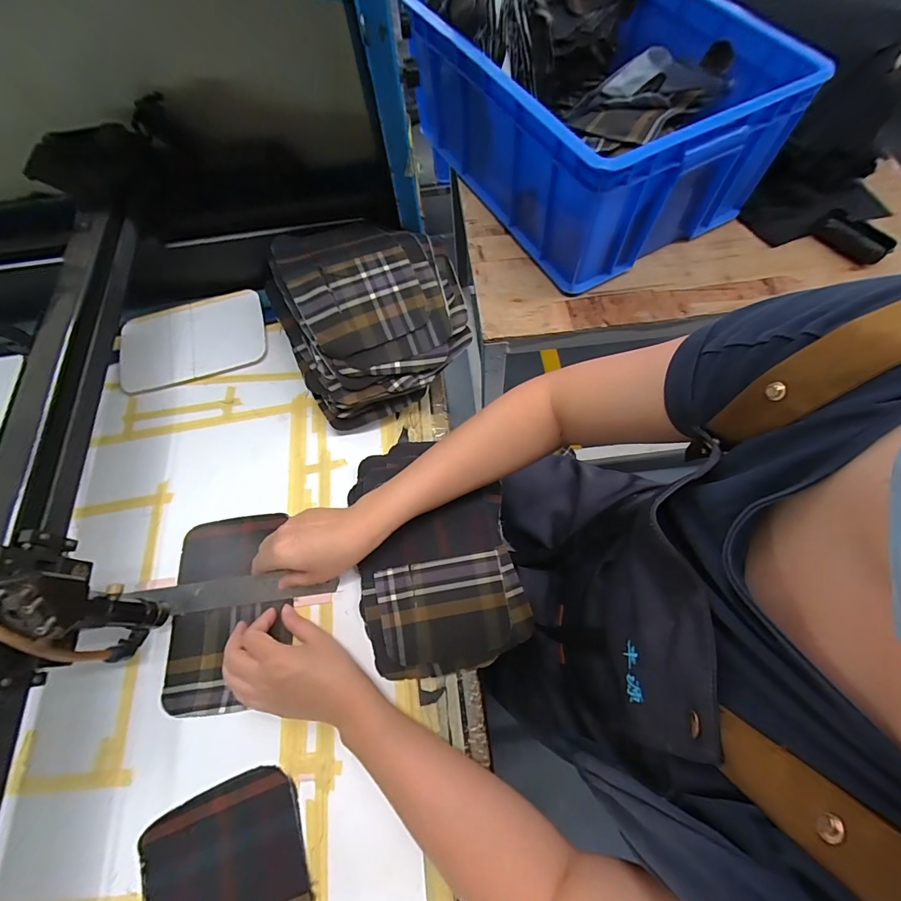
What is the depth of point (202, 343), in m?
0.603
